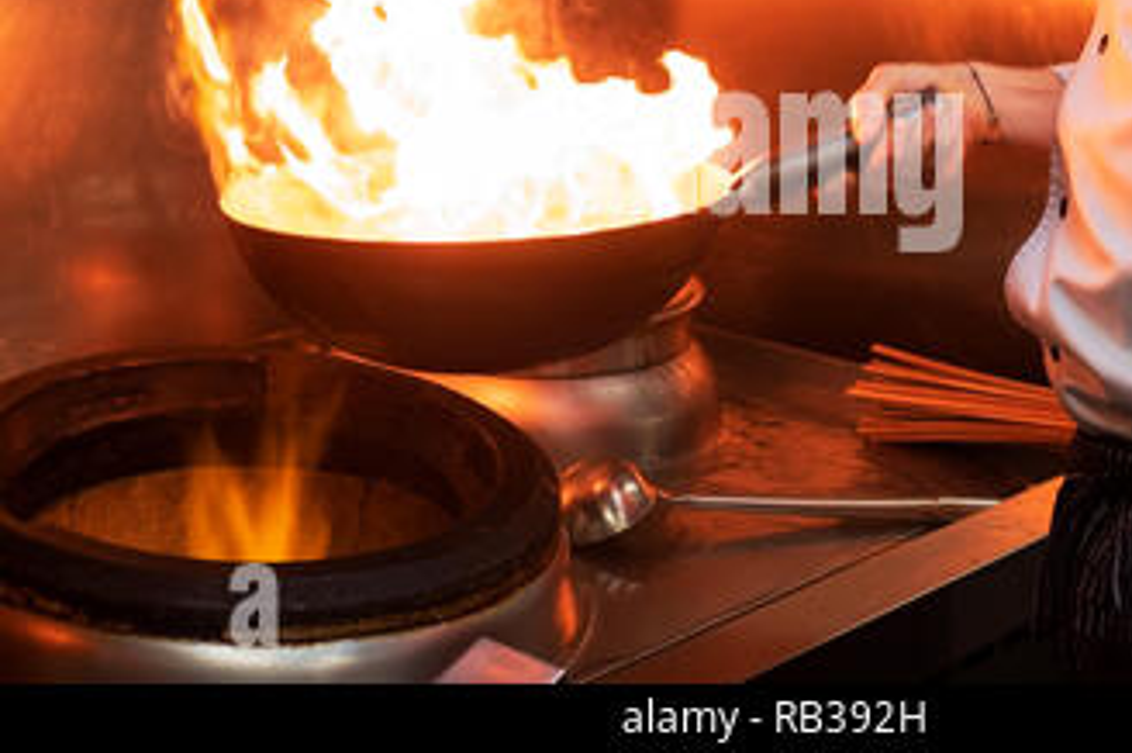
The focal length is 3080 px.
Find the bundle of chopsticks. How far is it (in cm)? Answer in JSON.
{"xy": [954, 402], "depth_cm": 256.6}
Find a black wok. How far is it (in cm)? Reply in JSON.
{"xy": [502, 281], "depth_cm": 215.6}
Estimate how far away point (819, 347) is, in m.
2.855
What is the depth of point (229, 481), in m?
2.235
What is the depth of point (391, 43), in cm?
264.3
